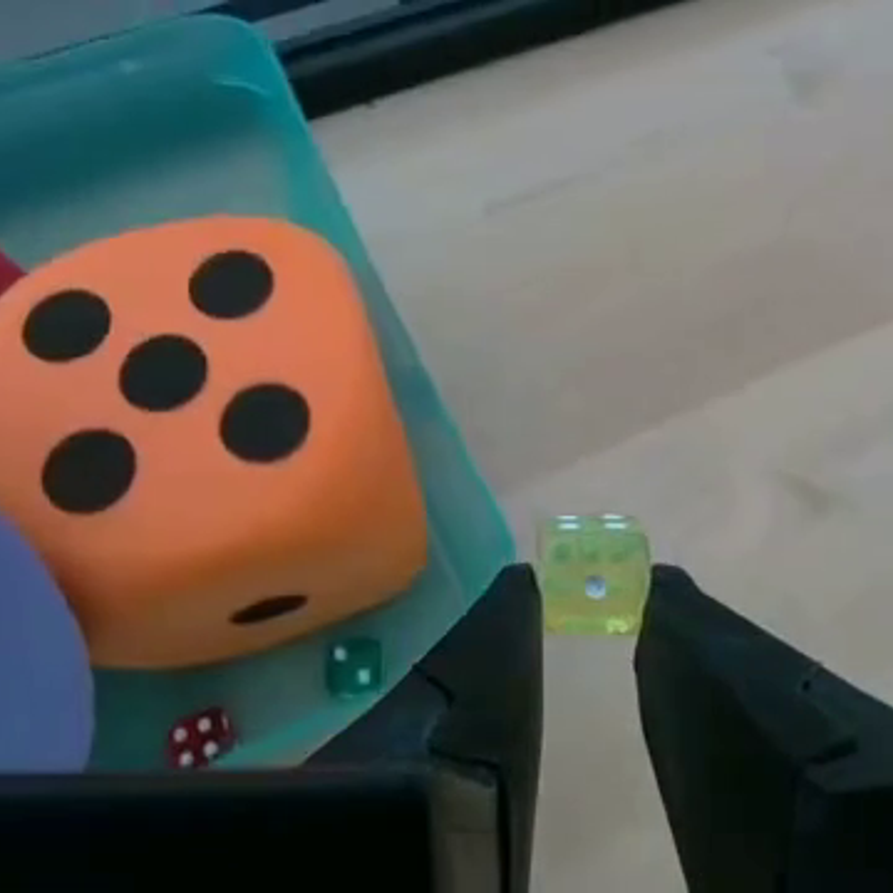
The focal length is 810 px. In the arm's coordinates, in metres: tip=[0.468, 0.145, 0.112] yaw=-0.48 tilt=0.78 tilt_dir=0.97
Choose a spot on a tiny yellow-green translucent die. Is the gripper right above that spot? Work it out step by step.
Tiny yellow-green translucent die: at (591, 561)
Going straight down, the gripper lands at: (586, 594)
Error right in the image ≈ 0.000 m
Error up in the image ≈ 0.002 m
Image right, in the arm's axes = (cos(yaw), sin(yaw)) = (cos(-0.48), sin(-0.48)) = (0.887, -0.462)
Image up, in the arm's axes = (-sin(yaw), cos(yaw)) = (0.462, 0.887)
Move = error right * image right + error up * image up = 0.000 * (0.887, -0.462) + 0.002 * (0.462, 0.887) = (0.001, 0.002) m
New position = tip + move = (0.468, 0.145) + (0.001, 0.002) = (0.469, 0.147) m
Length of the move = sqrt(0.001^2 + 0.002^2) = 0.002 m
Lined up (within 0.02 m)? 0.002 < 0.02, so yes
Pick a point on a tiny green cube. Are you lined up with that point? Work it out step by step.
Tiny green cube: at (353, 658)
Going straight down, the gripper lands at: (586, 594)
Error right in the image ≈ -0.040 m
Error up in the image ≈ 0.011 m (measured parallel to the ground, though from here the point appears below the landing spot)
Image right, in the arm's axes = (cos(yaw), sin(yaw)) = (cos(-0.48), sin(-0.48)) = (0.887, -0.462)
Image up, in the arm's axes = (-sin(yaw), cos(yaw)) = (0.462, 0.887)
Move = error right * image right + error up * image up = -0.040 * (0.887, -0.462) + 0.011 * (0.462, 0.887) = (-0.030, 0.028) m
New position = tip + move = (0.468, 0.145) + (-0.030, 0.028) = (0.438, 0.173) m
Length of the move = sqrt((-0.030)^2 + 0.028^2) = 0.041 m
Lined up (within 0.02 m)? 0.041 >= 0.02, so no
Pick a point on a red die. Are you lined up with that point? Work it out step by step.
Red die: at (199, 742)
Going straight down, the gripper lands at: (586, 594)
Error right in the image ≈ -0.077 m
Error up in the image ≈ -0.011 m
Image right, in the arm's axes = (cos(yaw), sin(yaw)) = (cos(-0.48), sin(-0.48)) = (0.887, -0.462)
Image up, in the arm's axes = (-sin(yaw), cos(yaw)) = (0.462, 0.887)
Move = error right * image right + error up * image up = -0.077 * (0.887, -0.462) + (-0.011) * (0.462, 0.887) = (-0.073, 0.026) m
New position = tip + move = (0.468, 0.145) + (-0.073, 0.026) = (0.395, 0.171) m
Length of the move = sqrt((-0.073)^2 + 0.026^2) = 0.077 m
Lined up (within 0.02 m)? 0.077 >= 0.02, so no
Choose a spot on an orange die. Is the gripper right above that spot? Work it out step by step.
Orange die: at (189, 437)
Going straight down, the gripper lands at: (586, 594)
Error right in the image ≈ -0.066 m
Error up in the image ≈ 0.036 m
Image right, in the arm's axes = (cos(yaw), sin(yaw)) = (cos(-0.48), sin(-0.48)) = (0.887, -0.462)
Image up, in the arm's axes = (-sin(yaw), cos(yaw)) = (0.462, 0.887)
Move = error right * image right + error up * image up = -0.066 * (0.887, -0.462) + 0.036 * (0.462, 0.887) = (-0.042, 0.062) m
New position = tip + move = (0.468, 0.145) + (-0.042, 0.062) = (0.426, 0.207) m
Length of the move = sqrt((-0.042)^2 + 0.062^2) = 0.075 m
Lined up (within 0.02 m)? 0.075 >= 0.02, so no
